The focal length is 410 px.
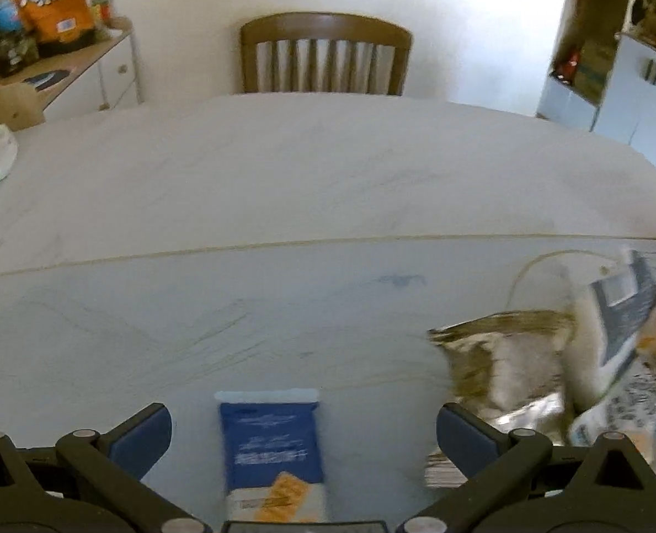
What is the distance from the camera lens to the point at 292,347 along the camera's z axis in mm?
224

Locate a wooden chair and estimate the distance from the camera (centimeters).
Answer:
(326, 54), 105.1 centimeters

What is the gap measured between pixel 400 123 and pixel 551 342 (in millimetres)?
346

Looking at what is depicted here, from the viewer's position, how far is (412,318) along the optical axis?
247 millimetres

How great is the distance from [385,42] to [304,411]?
1.066 metres

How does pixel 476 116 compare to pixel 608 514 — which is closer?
pixel 608 514

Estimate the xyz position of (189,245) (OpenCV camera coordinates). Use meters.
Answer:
(-0.097, -0.016, 0.280)

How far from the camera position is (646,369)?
20.1 cm

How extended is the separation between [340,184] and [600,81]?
273.9 centimetres

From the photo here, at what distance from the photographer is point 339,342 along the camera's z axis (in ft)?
0.752

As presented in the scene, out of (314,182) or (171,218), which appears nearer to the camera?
(171,218)

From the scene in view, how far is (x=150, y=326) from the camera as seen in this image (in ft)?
0.741

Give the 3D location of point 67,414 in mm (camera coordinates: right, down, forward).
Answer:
(-139, 76, 177)

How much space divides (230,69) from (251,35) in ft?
0.462

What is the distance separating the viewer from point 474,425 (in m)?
0.106

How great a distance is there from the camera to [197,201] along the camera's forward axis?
0.320m

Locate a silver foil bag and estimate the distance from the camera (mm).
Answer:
[502,371], 170 mm

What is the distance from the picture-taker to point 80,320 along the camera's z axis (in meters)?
0.223

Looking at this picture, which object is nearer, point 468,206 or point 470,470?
point 470,470
